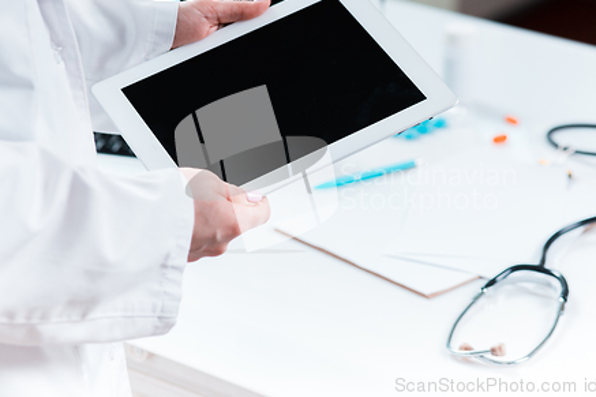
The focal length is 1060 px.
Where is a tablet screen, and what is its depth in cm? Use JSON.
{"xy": [292, 72], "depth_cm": 82.6}
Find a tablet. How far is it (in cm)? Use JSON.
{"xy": [281, 79], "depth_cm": 82.2}
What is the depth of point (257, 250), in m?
0.90
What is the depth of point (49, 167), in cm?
67.1
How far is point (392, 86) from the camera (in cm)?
81.5
